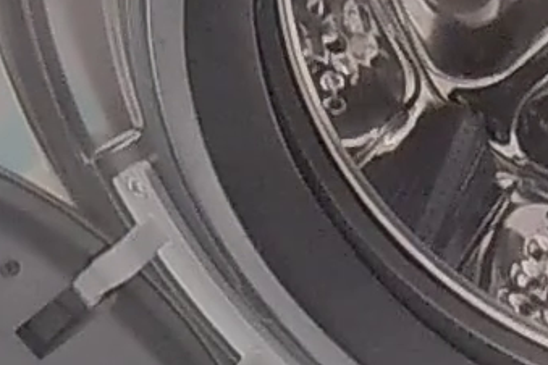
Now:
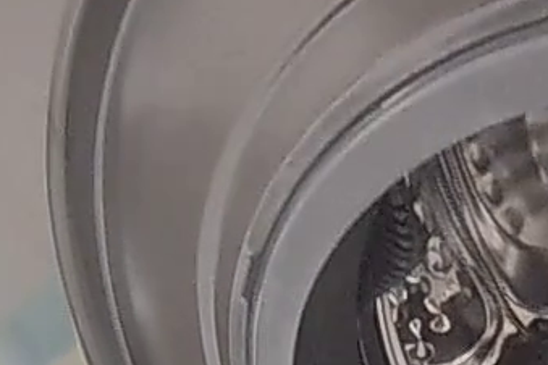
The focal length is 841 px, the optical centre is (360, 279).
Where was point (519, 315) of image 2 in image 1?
[437, 83]
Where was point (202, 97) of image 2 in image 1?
out of view
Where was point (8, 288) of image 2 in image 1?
out of view
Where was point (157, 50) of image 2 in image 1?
out of view
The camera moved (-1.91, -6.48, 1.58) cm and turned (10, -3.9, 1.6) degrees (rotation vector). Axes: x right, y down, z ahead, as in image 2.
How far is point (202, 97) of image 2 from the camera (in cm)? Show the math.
In image 1: out of view, so can't triangulate
Depth ≈ 21.9 cm
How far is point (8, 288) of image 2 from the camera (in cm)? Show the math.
In image 1: out of view, so can't triangulate
Depth ≈ 32.4 cm
